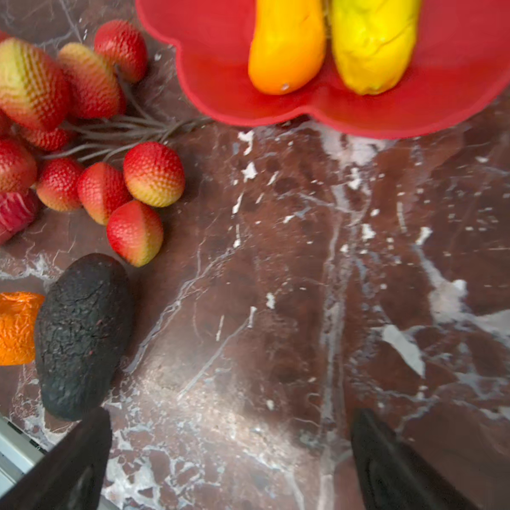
1. Would a small pan to the left move the marble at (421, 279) closer to the edge of the picture?
yes
2. Explaining to a person looking back at the camera: is the dark avocado on their right or left relative to the marble?
right
3. Was the camera aimed too far left to have the dark avocado centred?
no
